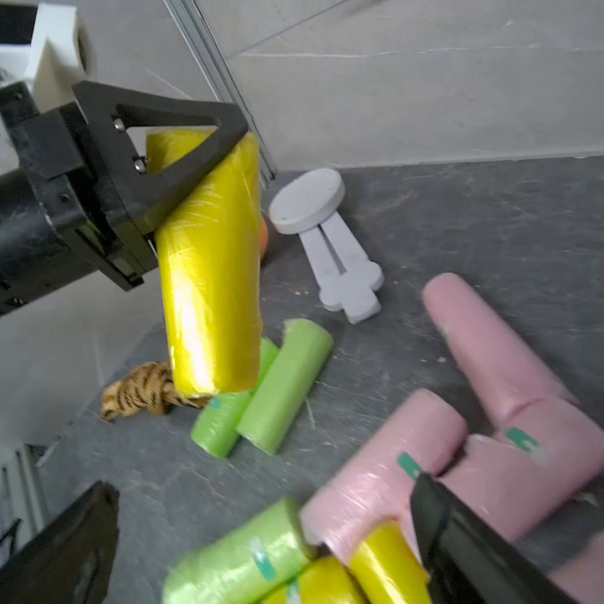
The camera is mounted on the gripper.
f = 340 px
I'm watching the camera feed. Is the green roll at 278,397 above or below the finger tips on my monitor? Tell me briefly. The green roll at 278,397 appears above the finger tips in the shot.
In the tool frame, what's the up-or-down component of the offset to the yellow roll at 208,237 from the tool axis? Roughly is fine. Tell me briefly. That's 0.04 metres up, gripper frame.
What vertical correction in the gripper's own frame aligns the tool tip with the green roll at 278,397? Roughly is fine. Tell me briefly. Move 0.15 metres down.
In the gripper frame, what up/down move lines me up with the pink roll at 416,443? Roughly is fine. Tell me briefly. Move the gripper 0.11 metres down.
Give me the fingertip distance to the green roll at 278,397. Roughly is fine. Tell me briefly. The fingertips are 0.26 metres from the green roll at 278,397.
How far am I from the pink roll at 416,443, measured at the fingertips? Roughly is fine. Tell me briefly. approx 0.20 metres
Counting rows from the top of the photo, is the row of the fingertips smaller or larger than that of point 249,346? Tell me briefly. The row number is larger for the fingertips.
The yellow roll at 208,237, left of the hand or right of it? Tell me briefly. Pretty sure it's left.
